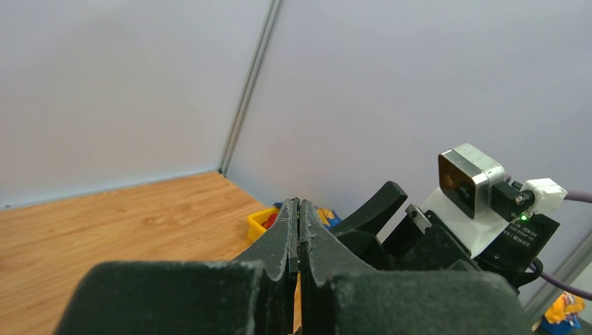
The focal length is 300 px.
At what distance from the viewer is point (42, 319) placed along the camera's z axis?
17.98 inches

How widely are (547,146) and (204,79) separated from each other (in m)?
0.90

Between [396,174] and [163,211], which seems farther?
[396,174]

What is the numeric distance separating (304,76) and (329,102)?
12.3 cm

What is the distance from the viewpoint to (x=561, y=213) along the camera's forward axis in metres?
0.68

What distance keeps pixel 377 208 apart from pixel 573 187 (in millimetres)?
691

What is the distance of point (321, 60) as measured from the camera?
92.5 cm

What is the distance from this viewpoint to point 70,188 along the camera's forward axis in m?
0.72

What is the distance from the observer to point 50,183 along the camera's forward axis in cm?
67.6

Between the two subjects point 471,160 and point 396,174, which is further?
point 396,174

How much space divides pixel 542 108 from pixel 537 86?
52 mm

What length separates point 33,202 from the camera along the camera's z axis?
25.66 inches

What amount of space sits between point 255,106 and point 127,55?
45.5cm

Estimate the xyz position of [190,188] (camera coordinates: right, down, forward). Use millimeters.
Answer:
(-346, 58, 943)

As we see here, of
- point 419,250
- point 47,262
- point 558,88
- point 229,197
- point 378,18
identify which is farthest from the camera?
point 229,197

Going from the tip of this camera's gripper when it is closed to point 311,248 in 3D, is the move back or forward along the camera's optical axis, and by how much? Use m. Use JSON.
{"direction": "back", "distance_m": 0.063}

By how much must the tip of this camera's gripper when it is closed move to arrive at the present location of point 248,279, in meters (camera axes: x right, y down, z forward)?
(-0.004, -0.005, -0.116)

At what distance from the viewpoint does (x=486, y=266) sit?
0.25 meters

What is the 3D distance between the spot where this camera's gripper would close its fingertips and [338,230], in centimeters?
11.2

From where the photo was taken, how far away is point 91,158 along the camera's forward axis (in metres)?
0.72

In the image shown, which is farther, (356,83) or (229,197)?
(229,197)

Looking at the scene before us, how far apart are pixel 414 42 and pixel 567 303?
2.98 metres

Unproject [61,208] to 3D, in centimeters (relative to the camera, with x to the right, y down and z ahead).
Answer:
(-53.5, 8.5, 66.7)

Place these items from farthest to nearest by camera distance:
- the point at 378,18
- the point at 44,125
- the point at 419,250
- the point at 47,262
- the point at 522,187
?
the point at 378,18, the point at 44,125, the point at 47,262, the point at 419,250, the point at 522,187

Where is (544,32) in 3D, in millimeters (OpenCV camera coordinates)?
(539, -305, 661)

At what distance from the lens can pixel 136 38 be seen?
676 millimetres

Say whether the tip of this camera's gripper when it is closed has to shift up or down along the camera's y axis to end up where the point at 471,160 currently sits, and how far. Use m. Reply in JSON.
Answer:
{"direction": "up", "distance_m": 0.024}
